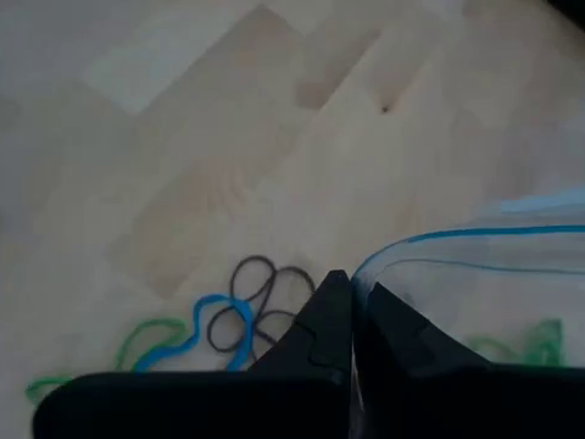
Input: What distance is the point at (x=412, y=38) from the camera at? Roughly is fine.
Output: 33 cm.
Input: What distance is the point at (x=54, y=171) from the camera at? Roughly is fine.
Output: 23 cm.
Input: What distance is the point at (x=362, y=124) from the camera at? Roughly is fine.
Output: 29 cm.
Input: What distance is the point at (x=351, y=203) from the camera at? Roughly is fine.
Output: 26 cm.
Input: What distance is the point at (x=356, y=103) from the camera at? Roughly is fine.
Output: 29 cm.
